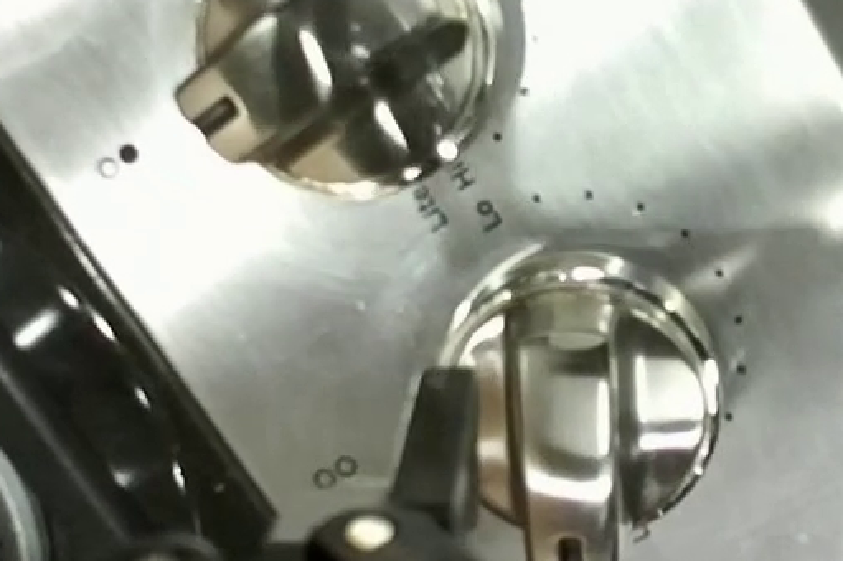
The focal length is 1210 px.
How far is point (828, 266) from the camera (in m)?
0.219
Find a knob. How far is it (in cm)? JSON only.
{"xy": [578, 339], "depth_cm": 20.0}
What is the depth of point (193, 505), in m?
0.252
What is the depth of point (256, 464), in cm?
24.3
